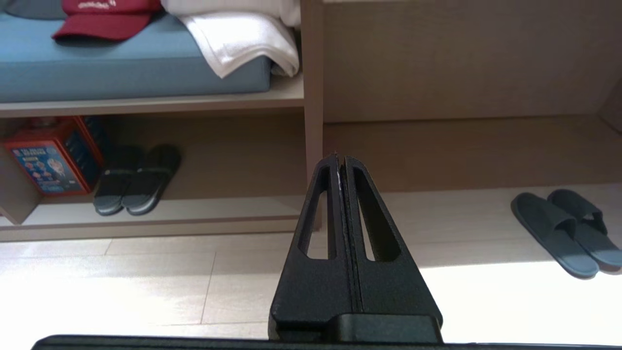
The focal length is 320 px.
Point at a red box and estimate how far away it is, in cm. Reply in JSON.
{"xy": [48, 148], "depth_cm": 81.5}
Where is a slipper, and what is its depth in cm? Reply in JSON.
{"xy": [547, 221], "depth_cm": 85.7}
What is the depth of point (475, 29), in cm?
104.2
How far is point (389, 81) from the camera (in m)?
1.16
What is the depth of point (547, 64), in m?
1.13
